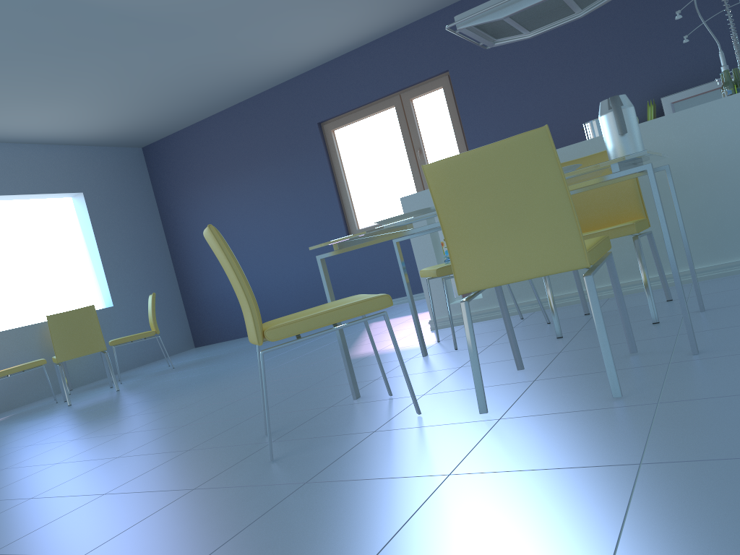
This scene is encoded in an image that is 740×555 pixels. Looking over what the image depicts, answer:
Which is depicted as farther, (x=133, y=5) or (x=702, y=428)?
(x=133, y=5)

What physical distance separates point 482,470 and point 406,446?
0.34 meters

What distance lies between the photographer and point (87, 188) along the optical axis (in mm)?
6949

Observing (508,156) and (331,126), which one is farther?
(331,126)

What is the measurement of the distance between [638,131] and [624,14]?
345cm

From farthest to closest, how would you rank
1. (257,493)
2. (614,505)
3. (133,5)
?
(133,5) > (257,493) > (614,505)

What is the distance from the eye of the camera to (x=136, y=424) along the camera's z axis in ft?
10.2

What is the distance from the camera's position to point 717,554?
84cm

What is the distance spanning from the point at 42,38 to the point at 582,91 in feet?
13.3

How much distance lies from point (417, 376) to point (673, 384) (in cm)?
109

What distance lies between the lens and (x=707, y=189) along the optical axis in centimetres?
298

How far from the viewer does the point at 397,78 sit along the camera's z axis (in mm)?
6005

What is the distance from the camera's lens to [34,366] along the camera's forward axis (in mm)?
5245

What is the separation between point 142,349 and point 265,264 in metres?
1.67

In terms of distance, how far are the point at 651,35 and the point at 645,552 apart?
4971 millimetres

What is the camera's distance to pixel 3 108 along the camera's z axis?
17.6 feet

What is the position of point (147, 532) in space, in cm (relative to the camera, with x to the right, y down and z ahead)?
(-52, 60, 150)

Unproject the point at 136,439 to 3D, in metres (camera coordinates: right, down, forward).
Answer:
(-0.99, 0.69, 2.72)

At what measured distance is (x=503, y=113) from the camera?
5.58 meters

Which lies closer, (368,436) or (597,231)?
(368,436)

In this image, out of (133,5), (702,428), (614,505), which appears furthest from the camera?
(133,5)

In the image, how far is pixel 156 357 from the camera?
23.8 ft

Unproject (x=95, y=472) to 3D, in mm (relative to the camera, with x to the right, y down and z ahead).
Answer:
(-982, 697, 2295)
